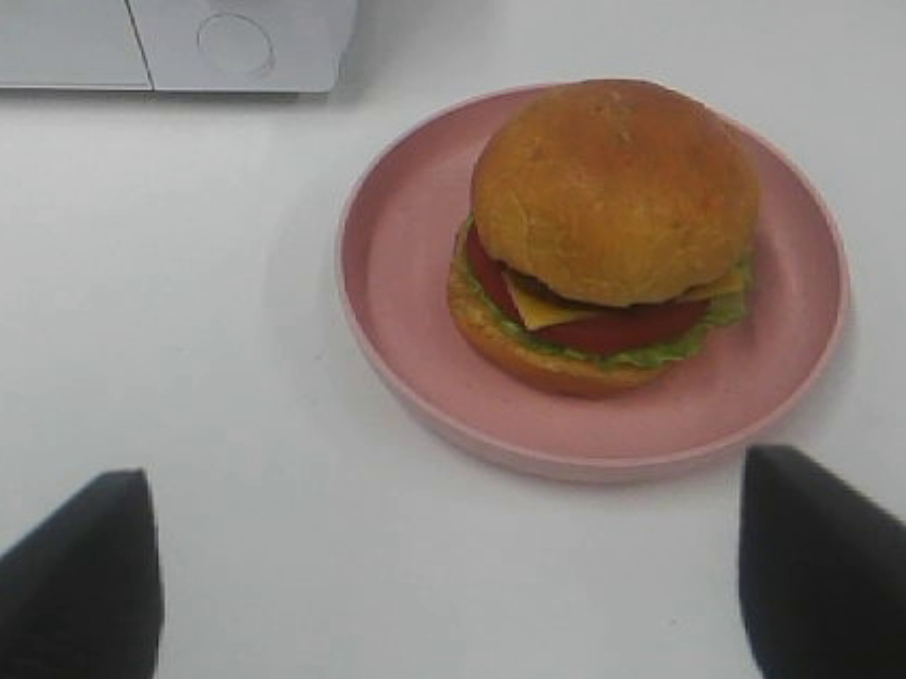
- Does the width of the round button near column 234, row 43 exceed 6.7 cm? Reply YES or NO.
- NO
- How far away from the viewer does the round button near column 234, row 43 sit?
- 51.3 cm
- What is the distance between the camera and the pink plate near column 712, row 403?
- 41.3 cm
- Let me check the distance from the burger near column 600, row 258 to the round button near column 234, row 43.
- 23.4 cm
